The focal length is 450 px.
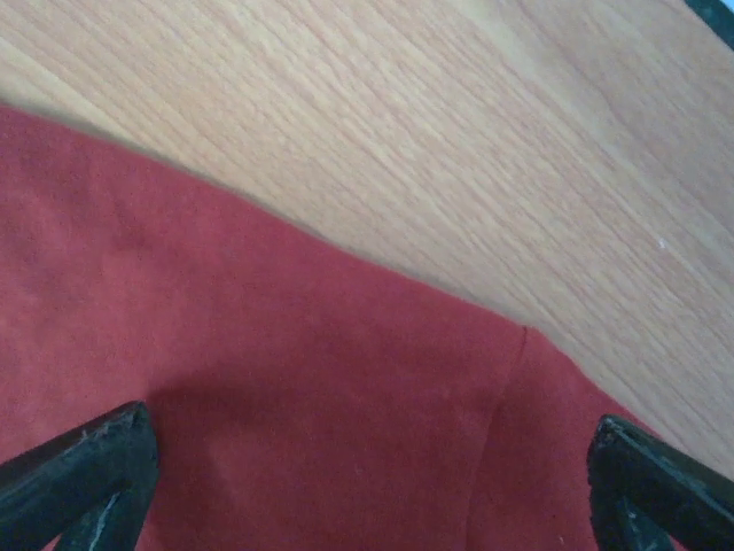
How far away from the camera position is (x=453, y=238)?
0.372ft

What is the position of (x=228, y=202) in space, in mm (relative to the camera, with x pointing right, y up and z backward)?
(-32, 17, -105)

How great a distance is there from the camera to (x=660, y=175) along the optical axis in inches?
4.86

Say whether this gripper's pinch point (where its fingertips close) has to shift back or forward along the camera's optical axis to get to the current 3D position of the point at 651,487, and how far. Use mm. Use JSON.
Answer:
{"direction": "back", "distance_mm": 23}

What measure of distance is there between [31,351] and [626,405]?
139 millimetres

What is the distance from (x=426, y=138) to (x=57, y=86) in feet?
0.297

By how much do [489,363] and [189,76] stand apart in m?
0.101

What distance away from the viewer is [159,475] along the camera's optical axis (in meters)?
0.095

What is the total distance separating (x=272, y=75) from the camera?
114 mm

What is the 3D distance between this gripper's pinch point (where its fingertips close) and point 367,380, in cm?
1.1

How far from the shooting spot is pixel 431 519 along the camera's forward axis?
0.100 m

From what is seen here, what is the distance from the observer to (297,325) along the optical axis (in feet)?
0.337

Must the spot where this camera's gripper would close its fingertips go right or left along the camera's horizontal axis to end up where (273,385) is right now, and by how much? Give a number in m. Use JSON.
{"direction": "left", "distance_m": 0.022}

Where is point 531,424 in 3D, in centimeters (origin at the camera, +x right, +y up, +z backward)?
(3.9, -3.6, -10.6)

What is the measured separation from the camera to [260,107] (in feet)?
0.367

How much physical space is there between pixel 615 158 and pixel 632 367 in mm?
56

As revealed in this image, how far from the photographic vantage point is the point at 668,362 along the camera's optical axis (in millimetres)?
115

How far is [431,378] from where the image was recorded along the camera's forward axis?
10.4 cm

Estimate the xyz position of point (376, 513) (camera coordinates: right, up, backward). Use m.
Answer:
(0.002, -0.053, -0.098)

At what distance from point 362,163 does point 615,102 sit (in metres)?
0.075

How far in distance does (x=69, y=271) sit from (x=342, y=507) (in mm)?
79

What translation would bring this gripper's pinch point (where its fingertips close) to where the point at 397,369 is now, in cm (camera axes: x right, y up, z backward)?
(0.6, 1.1, -0.8)
